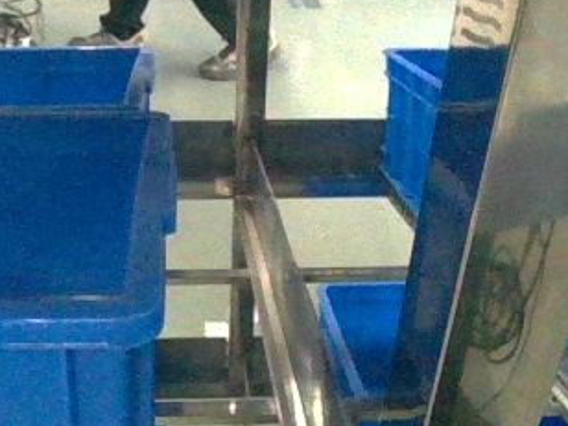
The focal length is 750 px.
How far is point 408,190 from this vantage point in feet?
3.135

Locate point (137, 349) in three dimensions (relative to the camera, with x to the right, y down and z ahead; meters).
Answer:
(-0.069, 0.064, 0.348)

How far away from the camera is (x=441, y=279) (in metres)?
0.225

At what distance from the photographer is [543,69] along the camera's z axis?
0.580 feet

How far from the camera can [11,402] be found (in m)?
0.334

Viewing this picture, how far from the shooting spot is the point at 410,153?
36.93 inches

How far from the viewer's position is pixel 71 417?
1.114ft

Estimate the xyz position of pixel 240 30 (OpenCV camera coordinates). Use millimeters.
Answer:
(-55, -231, 929)

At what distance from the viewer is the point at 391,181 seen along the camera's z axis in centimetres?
102.0

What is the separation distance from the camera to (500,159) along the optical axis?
0.623ft

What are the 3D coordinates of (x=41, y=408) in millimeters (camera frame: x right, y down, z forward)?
(-110, 89, 336)

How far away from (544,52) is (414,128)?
76.0cm

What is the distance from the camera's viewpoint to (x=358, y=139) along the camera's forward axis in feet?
3.466
